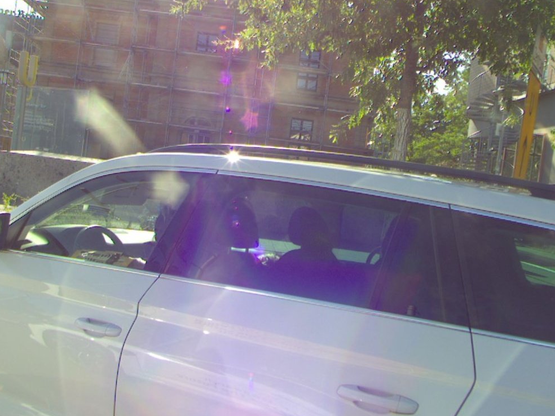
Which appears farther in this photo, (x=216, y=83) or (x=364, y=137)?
(x=364, y=137)

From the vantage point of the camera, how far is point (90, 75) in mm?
32426

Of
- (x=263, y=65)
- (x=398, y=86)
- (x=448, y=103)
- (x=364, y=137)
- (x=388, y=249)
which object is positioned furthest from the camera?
(x=364, y=137)

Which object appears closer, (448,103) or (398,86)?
(398,86)

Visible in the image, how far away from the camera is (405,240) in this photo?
1.84 meters

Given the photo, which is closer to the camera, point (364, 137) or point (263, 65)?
point (263, 65)

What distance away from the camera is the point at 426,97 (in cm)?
588

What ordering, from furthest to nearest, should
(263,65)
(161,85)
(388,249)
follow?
(161,85), (263,65), (388,249)

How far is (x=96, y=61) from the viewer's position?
32595 millimetres

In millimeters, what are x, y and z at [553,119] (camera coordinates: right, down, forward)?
(13903, -4344, 29356)

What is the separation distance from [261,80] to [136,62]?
788 cm

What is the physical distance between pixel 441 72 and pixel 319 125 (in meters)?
28.5

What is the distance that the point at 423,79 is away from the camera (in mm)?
5479

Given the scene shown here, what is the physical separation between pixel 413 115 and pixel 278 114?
2873cm

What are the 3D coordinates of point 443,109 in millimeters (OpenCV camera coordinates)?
(1604, -932, 5551)

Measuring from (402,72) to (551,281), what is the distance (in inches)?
148

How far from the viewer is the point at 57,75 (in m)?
31.2

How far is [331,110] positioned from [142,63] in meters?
11.5

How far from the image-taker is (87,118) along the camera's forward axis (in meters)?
23.6

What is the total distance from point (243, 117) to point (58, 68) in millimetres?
11546

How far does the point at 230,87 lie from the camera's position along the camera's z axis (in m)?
31.4

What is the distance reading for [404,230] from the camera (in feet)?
6.36

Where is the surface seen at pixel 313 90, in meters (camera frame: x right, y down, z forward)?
(2.09, -6.79, 33.45)
